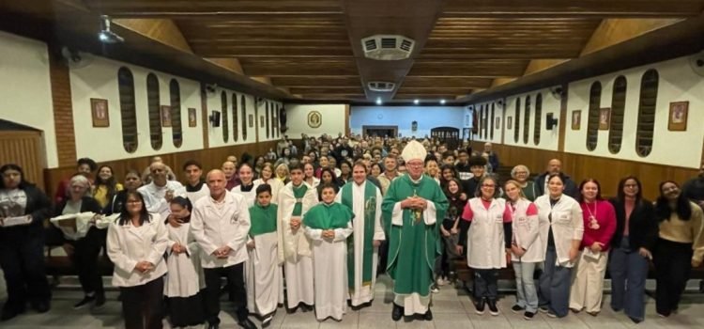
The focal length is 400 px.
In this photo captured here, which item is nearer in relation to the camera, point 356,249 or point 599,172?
point 356,249

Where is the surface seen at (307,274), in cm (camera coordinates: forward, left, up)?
(384, 43, -107)

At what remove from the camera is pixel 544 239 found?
3762 mm

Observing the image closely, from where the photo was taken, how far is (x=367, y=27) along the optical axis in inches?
198

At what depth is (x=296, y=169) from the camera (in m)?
3.97

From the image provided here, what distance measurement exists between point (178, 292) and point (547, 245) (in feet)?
11.2

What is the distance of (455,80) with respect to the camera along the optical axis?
483 inches

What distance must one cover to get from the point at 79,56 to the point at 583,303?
7.33 m

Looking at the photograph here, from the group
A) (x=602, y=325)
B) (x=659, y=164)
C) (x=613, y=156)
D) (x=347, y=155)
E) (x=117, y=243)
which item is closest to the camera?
(x=117, y=243)

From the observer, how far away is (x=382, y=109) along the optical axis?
22.3 metres

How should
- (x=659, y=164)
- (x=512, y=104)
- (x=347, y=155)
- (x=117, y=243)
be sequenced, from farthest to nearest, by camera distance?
(x=512, y=104)
(x=347, y=155)
(x=659, y=164)
(x=117, y=243)

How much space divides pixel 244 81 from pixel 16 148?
21.8ft

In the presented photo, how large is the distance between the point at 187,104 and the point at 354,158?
14.1 feet

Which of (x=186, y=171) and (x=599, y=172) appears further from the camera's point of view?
(x=599, y=172)

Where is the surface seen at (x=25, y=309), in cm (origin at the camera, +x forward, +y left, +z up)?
(388, 320, -142)

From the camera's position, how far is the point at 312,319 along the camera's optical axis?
3.80 m

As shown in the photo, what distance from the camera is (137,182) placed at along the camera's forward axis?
159 inches

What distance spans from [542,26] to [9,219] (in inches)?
283

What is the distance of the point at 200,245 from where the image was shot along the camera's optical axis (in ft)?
10.9

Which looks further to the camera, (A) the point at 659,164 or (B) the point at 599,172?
(B) the point at 599,172

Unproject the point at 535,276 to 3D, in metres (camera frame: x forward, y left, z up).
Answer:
(4.25, -1.98, -1.21)

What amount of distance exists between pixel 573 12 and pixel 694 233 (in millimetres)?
2655

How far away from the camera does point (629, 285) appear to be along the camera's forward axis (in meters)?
3.77
